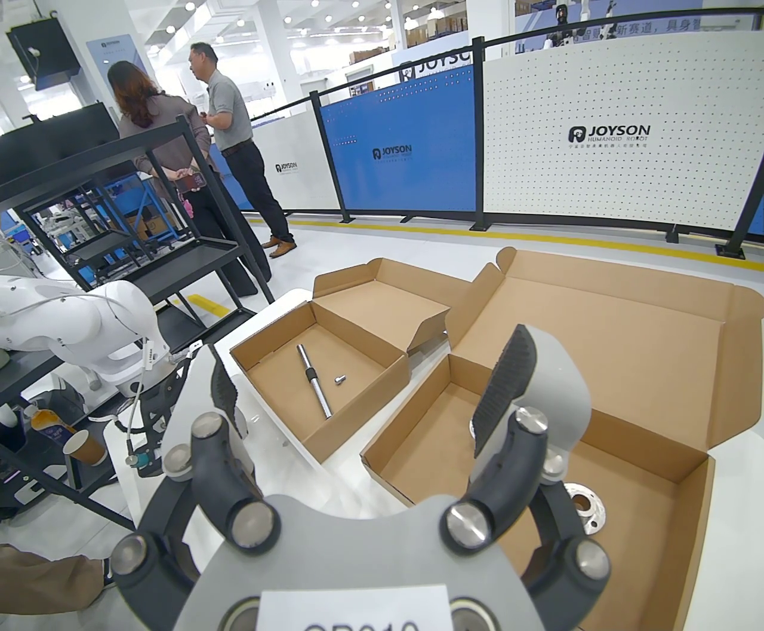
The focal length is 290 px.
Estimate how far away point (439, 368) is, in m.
0.432
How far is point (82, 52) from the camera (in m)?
2.146
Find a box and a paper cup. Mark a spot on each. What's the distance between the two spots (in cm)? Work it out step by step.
Box: pixel (338, 347), depth ≈ 60.3 cm
Paper cup: pixel (83, 447), depth ≈ 66.1 cm
Gap in the image plane ≈ 66.7 cm
Depth gap = 66.1 - 60.3 = 5.8 cm
Total distance = √(gap in the image plane² + depth gap²) = √(66.7² + 5.8²) = 67.0 cm
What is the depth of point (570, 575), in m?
0.057
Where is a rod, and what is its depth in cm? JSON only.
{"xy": [311, 375], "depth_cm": 54.3}
